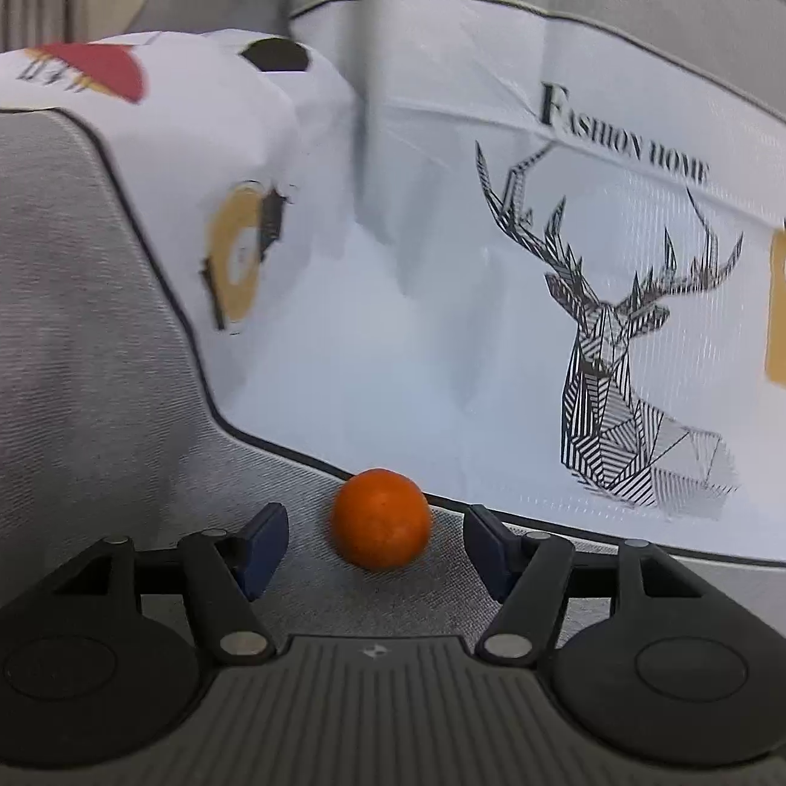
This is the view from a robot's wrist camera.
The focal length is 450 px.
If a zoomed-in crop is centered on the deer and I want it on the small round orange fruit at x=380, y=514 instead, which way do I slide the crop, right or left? left
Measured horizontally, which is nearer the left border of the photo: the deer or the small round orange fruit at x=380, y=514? the small round orange fruit
